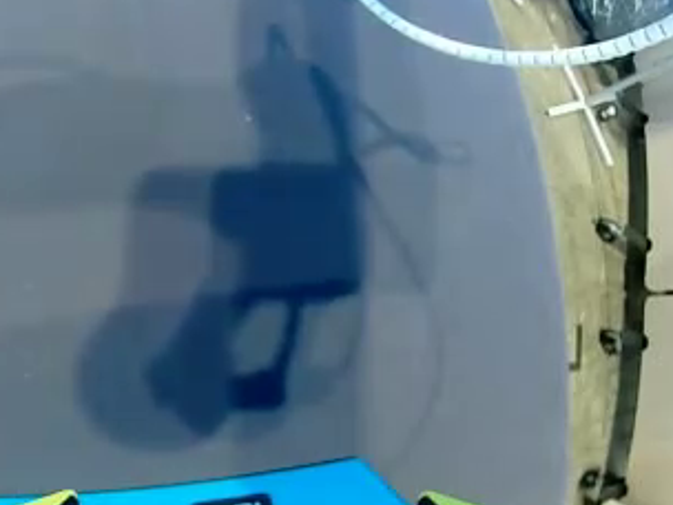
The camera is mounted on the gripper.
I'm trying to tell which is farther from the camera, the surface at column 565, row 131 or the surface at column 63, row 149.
The surface at column 565, row 131.
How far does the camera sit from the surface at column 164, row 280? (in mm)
Approx. 336 millimeters.
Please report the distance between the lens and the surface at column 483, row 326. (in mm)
Approx. 402 millimeters.
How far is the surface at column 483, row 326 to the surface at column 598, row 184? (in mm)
Approx. 1396 millimeters.
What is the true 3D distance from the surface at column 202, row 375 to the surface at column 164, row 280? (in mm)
Approx. 78 millimeters.
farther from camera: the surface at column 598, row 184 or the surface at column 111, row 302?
The surface at column 598, row 184.
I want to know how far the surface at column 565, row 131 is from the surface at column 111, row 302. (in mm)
Approx. 1580 millimeters.
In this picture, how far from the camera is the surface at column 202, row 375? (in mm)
Approx. 334 millimeters.
